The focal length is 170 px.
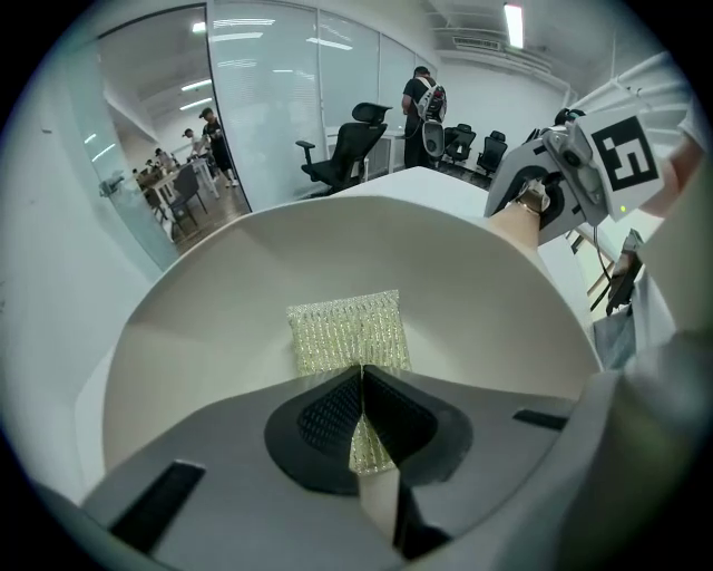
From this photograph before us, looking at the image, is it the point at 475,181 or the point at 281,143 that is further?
the point at 475,181

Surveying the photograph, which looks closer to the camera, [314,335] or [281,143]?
[314,335]

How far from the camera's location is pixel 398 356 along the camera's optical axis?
12.4 cm

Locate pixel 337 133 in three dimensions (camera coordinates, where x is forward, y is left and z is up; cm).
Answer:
(178.9, 28.8, 200.6)

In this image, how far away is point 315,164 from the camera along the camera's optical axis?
1517mm

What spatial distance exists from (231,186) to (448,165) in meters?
5.01

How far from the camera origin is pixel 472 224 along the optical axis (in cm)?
12.6

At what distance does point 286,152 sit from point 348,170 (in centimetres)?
83.6

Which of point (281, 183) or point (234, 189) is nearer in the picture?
point (281, 183)

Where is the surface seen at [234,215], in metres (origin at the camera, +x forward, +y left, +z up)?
(1.867, 1.661, 0.915)

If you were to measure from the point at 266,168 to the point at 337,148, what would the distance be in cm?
87.5

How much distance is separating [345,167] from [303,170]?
53.7cm

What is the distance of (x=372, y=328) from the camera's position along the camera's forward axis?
0.13 meters

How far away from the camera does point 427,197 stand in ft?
1.32

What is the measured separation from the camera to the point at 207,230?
168.4 cm

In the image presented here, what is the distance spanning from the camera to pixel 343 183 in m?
1.49

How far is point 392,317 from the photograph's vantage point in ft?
0.43

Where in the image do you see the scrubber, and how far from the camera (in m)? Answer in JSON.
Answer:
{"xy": [347, 336], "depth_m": 0.125}
